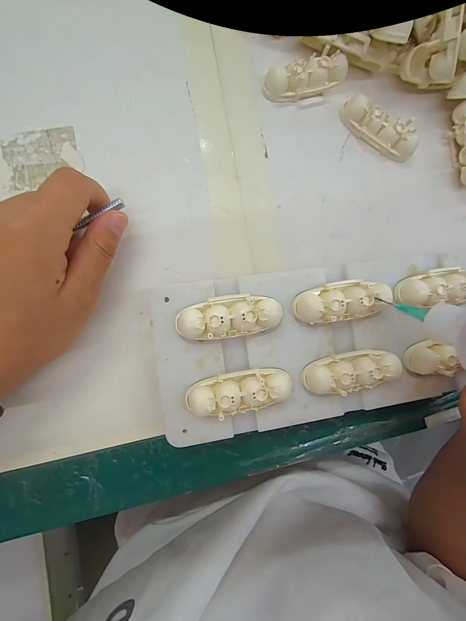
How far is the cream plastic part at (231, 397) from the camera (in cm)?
16.6
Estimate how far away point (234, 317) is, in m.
0.160
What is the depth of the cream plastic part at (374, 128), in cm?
20.4
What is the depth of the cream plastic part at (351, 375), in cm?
17.7
